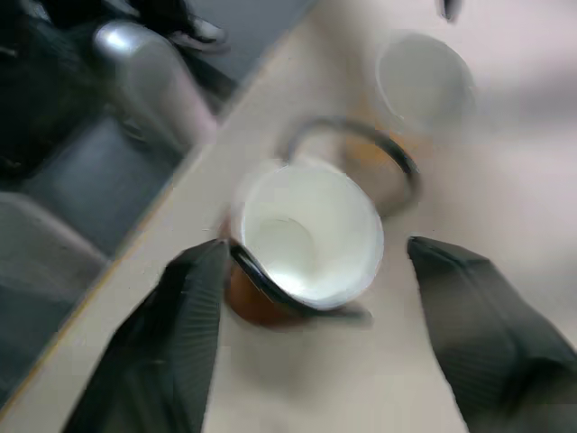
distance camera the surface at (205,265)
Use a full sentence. Along the camera's viewing axis, the surface at (205,265) is 8.1 cm out.
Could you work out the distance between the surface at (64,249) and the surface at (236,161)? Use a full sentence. The direct distance between the surface at (64,249) and the surface at (236,161) works out to 25.5 cm.
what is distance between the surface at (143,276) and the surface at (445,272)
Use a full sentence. Taking depth into account, the surface at (143,276) and the surface at (445,272) are 20.9 cm apart.
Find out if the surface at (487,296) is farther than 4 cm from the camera yes
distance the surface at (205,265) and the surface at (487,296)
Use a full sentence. Going straight from the surface at (205,265) to the surface at (487,296) covers 5.8 cm.
